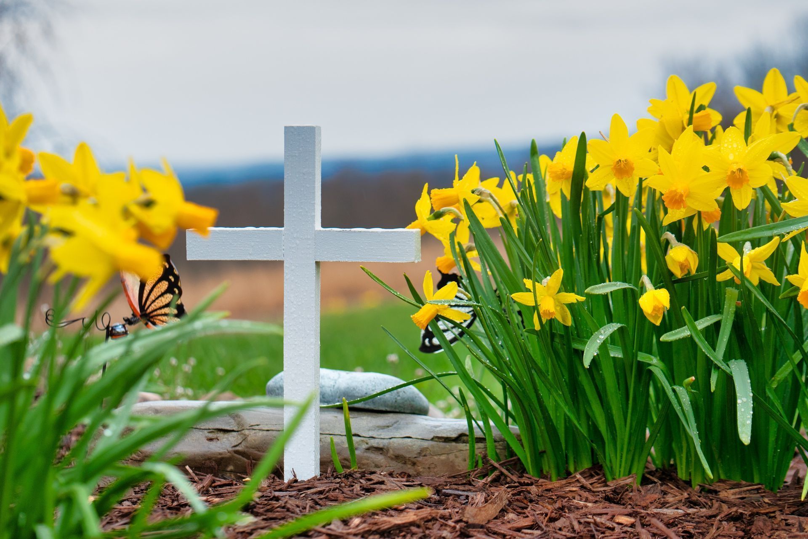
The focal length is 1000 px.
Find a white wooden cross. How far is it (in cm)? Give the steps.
Pixel: (303, 278)
Endpoints: (301, 477), (305, 125)
Apparent size = √((305 − 301)² + (477 − 125)²) = 352 px
True size ≈ 34.1 cm
Distance = focal length × true size / apparent size = 1000 × 34.1 / 352 = 96.9 cm
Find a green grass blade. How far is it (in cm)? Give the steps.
Pixel: (742, 399)
Endpoints: (739, 359), (747, 444)
Apparent size = √((747 − 739)² + (444 − 359)²) = 85 px
True size ≈ 6.9 cm
Distance = focal length × true size / apparent size = 1000 × 6.9 / 85 = 81.2 cm
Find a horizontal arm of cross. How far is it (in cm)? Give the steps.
Pixel: (322, 240)
Endpoints: (188, 245), (419, 245)
Apparent size = 419 − 188 = 231 px
True size ≈ 22.4 cm
Distance = focal length × true size / apparent size = 1000 × 22.4 / 231 = 97.0 cm
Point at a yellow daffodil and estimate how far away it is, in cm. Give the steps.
Pixel: (96, 247)
Endpoints: (49, 223), (158, 270)
Apparent size = √((158 − 49)² + (270 − 223)²) = 119 px
True size ≈ 6.8 cm
Distance = focal length × true size / apparent size = 1000 × 6.8 / 119 = 57.1 cm
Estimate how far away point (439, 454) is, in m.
1.025
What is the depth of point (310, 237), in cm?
97.2
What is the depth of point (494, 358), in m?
0.935
